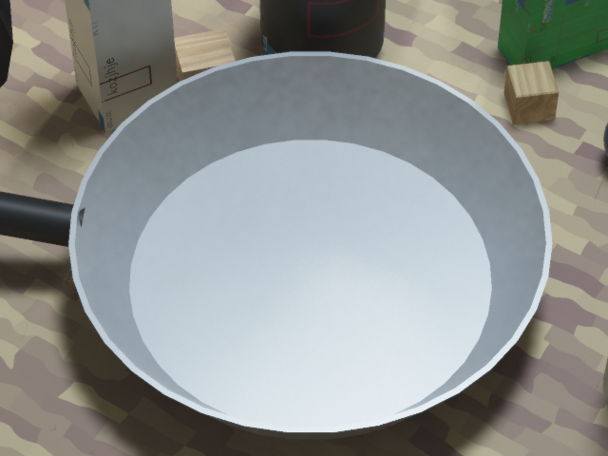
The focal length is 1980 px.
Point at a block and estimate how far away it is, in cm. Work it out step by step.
Position in the image: (531, 92)
Edges: (527, 64), (534, 122)
Size in pixels = √((534 − 527)² + (122 − 64)²) = 58 px
Actual size ≈ 3.2 cm
Depth = focal length × actual size ÷ size in pixels = 1980 × 3.2 ÷ 58 = 109.2 cm
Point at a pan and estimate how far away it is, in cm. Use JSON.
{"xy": [304, 242], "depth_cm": 103.2}
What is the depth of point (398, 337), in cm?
99.5
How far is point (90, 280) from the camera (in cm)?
97.8
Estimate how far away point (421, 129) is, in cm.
105.7
